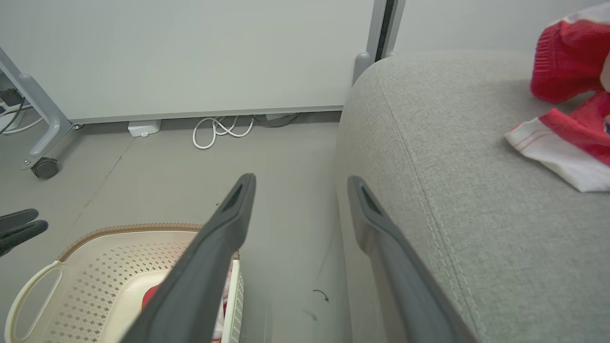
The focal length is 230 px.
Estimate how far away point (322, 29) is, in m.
0.572
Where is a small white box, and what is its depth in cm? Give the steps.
Position in the image: (143, 127)
Opposite edges: (128, 129), (159, 127)
Apparent span = √((159 - 128)² + (129 - 127)²) = 31 px
True span ≈ 9.8 cm
Depth = focal length × true span / apparent span = 230 × 9.8 / 31 = 72.7 cm
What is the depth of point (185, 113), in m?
0.734
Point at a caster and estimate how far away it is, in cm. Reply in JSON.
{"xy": [45, 168], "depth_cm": 64.7}
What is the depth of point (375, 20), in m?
0.562
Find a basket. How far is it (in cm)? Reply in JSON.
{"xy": [124, 256], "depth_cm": 41.5}
